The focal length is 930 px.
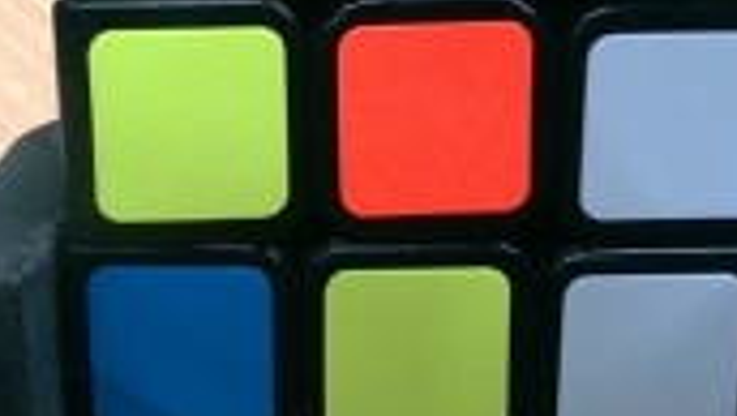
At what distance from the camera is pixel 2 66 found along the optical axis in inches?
12.15

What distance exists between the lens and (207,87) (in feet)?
0.228

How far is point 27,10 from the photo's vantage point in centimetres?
34.3

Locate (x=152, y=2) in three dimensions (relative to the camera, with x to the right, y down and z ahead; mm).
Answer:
(-16, -15, 68)

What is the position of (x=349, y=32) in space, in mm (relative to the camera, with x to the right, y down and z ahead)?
(-2, -13, 68)

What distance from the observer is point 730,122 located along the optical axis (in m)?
0.074

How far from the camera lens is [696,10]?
0.229ft

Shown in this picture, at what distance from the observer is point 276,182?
7.3 centimetres

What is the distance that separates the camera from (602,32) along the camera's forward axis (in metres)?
0.070

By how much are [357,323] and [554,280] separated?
1.6cm

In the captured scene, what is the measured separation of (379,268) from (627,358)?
0.022 metres

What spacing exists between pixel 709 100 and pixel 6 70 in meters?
0.280

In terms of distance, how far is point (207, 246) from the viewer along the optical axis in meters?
0.075
